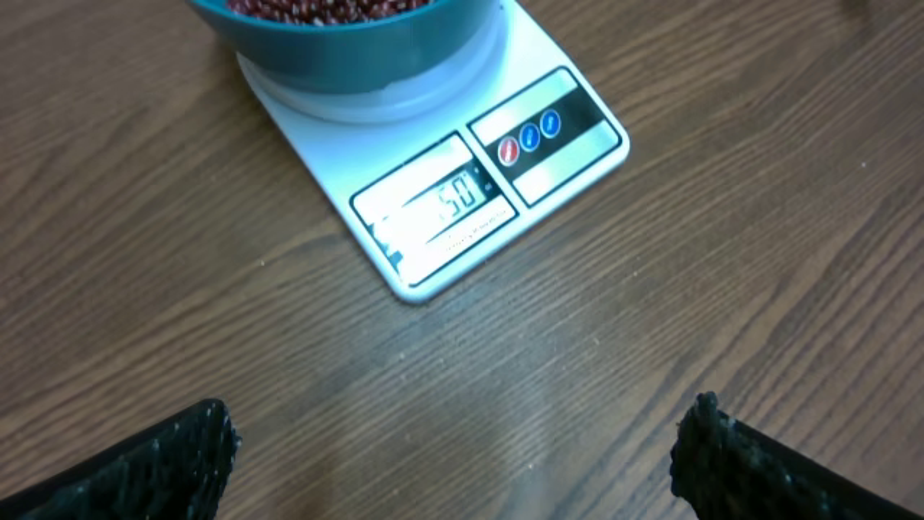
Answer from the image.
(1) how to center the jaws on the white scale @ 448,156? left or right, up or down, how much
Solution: left: 0.3in and up: 0.5in
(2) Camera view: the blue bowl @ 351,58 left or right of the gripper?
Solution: left
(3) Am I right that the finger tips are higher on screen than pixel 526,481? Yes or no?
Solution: yes
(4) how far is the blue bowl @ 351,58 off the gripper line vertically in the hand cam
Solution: up: 2.5in
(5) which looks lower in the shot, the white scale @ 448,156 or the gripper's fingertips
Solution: the gripper's fingertips
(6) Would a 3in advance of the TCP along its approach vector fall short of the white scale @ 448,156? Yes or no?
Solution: yes
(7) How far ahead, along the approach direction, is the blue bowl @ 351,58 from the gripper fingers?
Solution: about 5.1in
